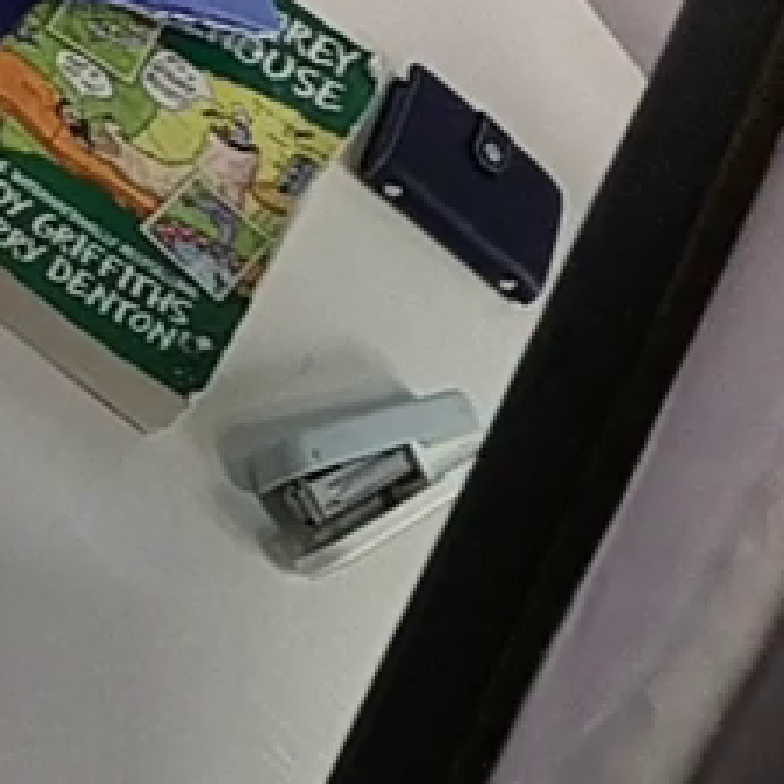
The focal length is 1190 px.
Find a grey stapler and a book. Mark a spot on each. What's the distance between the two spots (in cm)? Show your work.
Grey stapler: pixel (358, 477), depth ~ 43.8 cm
Book: pixel (117, 169), depth ~ 40.3 cm
Offset across the image ~ 13.7 cm
Depth offset = 43.8 - 40.3 = 3.5 cm
Total distance = sqrt(offset across the image**2 + depth offset**2) = sqrt(13.7**2 + 3.5**2) = 14.1 cm
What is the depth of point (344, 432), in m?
0.433
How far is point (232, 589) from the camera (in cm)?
41.5
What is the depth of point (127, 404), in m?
0.397
